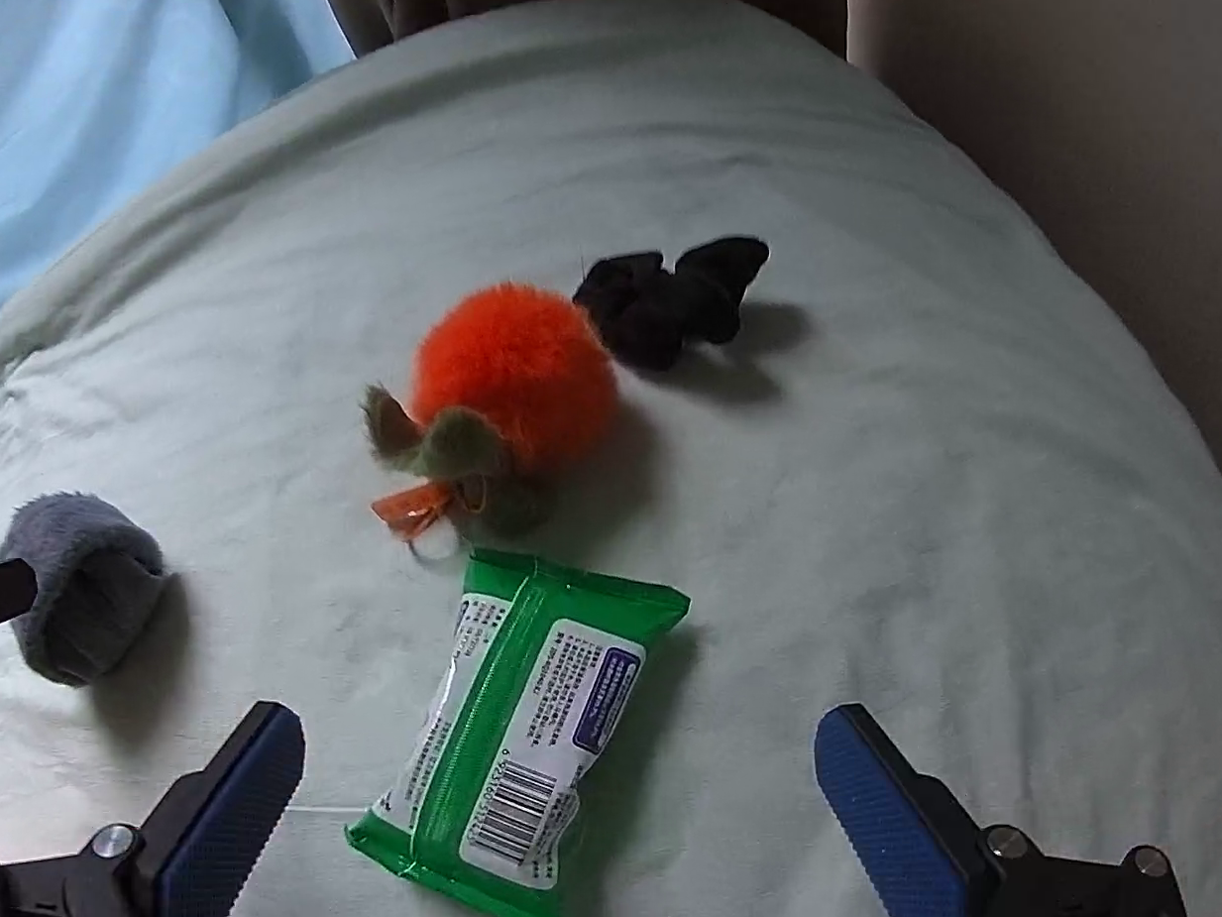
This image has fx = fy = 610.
the fluffy orange pom-pom, width Answer: 6.5 cm.
